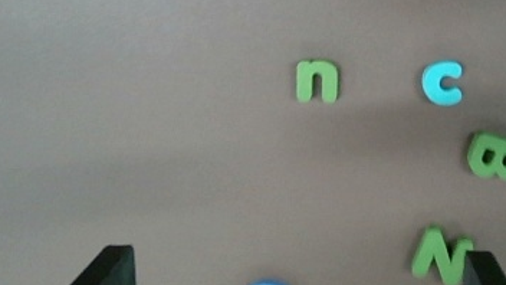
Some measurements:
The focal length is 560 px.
Need depth of the green letters at (499,154) from the camera. Reply in plain English. That's 32.2 centimetres.
How far to the left or right of where the gripper is pointing is the green letters at (499,154)? Reply in plain English. About 10.5 centimetres to the right, I think.
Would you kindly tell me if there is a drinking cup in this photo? No, there isn't.
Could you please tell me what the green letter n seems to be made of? It seems to be made of plastic or foam.
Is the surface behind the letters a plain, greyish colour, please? Yes, it's plain and greyish.
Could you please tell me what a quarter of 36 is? It's 9.
